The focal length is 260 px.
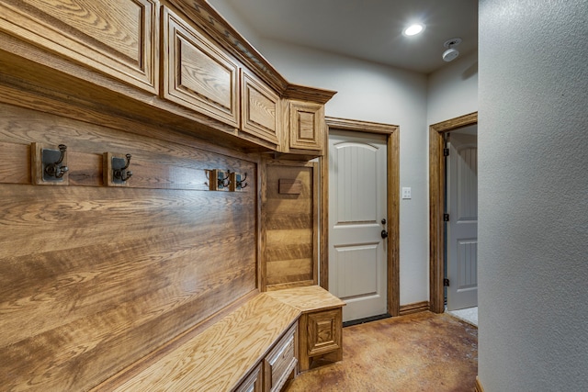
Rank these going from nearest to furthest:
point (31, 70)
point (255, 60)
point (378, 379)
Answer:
point (31, 70), point (255, 60), point (378, 379)

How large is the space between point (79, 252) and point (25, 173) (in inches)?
12.1

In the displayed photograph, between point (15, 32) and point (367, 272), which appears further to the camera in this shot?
point (367, 272)

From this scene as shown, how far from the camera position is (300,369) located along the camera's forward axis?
1.89m

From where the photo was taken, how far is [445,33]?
2160 mm

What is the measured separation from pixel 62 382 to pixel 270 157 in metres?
1.67

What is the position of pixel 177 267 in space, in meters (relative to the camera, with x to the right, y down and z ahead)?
(-0.59, 0.36, 1.34)

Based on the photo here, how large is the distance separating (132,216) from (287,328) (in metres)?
1.08

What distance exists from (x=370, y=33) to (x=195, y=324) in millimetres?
2472

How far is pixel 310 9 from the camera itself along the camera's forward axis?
1.89m

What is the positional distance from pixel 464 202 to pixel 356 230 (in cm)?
133

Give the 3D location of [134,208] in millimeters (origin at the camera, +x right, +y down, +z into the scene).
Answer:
(-684, 55, 1128)

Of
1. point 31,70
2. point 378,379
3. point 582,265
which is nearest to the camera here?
point 31,70

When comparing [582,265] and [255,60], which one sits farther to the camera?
[255,60]

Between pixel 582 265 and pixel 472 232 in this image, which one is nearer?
pixel 582 265

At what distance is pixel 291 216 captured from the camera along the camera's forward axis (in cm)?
225

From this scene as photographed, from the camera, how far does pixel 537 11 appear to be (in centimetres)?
106

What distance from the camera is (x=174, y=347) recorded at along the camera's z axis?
1.28 metres

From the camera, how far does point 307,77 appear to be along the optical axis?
7.74ft

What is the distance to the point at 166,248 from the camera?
128cm

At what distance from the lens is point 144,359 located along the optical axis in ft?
3.74

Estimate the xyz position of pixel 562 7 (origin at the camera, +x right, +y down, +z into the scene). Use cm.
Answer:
(95, -67, 93)

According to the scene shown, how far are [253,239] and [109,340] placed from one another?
42.6 inches
